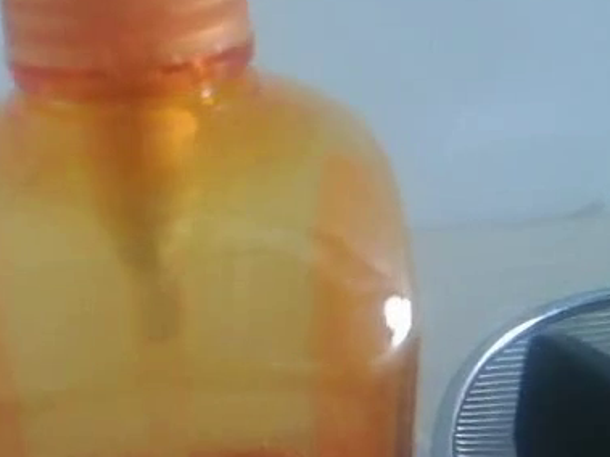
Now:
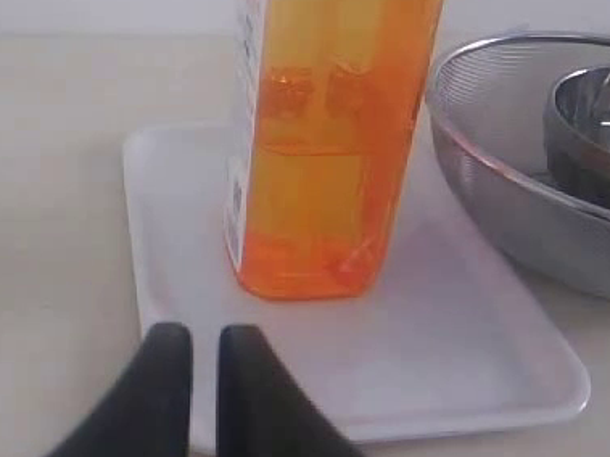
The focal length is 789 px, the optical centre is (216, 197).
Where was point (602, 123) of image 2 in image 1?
out of view
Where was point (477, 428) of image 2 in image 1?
out of view
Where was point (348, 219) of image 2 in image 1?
out of view
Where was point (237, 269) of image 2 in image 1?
out of view
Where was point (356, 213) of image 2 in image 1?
out of view
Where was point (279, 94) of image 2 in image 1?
out of view
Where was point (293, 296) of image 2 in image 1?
out of view
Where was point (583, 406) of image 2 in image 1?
out of view
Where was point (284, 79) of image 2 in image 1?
out of view
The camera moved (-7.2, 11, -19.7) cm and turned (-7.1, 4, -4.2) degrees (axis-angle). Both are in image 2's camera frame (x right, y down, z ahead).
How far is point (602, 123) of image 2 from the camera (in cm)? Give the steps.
Same point in image 1: out of view, so can't triangulate
Estimated depth ≈ 47.3 cm
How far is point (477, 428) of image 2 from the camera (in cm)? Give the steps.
Same point in image 1: out of view, so can't triangulate
Estimated depth ≈ 33.6 cm
